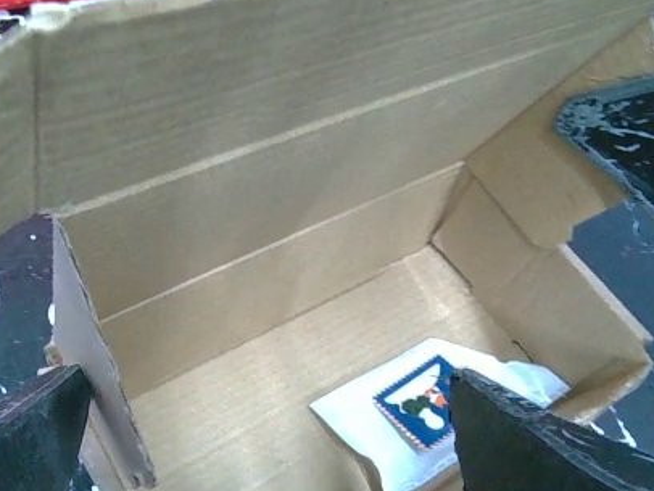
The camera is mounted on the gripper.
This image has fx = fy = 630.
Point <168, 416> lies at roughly 23.0 centimetres from the camera.
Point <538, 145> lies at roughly 22.3 centimetres from the camera.
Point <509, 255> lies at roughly 26.1 centimetres from the camera.
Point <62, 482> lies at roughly 12.5 centimetres from the camera.
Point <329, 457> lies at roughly 23.5 centimetres from the camera.
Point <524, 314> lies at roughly 26.8 centimetres from the camera.
